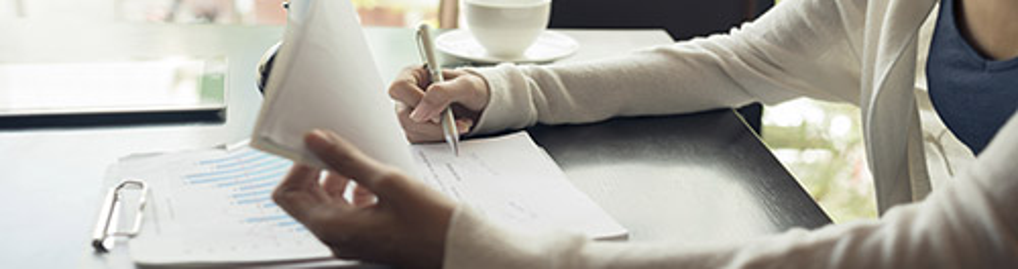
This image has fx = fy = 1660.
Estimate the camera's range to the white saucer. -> approximately 1.80m
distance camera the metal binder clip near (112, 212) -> approximately 1.27m
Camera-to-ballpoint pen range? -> approximately 1.50m
